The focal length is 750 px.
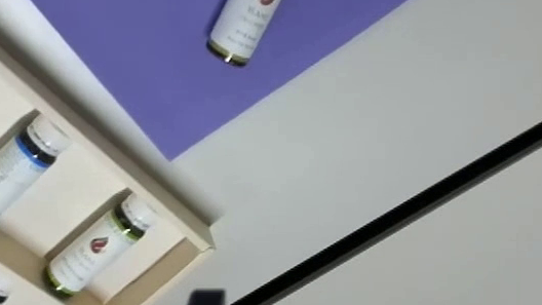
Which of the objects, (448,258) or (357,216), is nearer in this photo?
(357,216)

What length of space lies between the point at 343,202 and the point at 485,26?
0.135 m

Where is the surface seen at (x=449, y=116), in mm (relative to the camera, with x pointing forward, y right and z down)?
(466, 110, -22)

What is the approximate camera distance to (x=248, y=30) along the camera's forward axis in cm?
38.3

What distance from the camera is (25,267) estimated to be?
0.432 metres

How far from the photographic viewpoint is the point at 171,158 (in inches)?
17.14

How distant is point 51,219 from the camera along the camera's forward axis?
43.5 cm

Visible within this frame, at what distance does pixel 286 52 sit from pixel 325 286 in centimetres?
17.2

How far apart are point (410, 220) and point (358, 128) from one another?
3.34 inches

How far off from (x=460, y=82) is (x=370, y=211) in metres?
0.099

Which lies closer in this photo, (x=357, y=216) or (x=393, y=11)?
(x=393, y=11)

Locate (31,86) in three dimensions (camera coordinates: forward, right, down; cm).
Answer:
(38.4, -11.9, -3.2)

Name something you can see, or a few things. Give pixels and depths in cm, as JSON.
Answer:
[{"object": "blue-banded bottle", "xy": [3, 177], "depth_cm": 39.5}, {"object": "green-banded bottle", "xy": [101, 244], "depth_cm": 42.7}]

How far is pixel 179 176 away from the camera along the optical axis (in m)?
0.443

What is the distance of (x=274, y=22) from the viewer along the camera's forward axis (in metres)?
0.409

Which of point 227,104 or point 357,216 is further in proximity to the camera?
point 357,216

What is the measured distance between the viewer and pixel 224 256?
47.8 centimetres

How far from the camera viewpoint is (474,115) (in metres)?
0.471
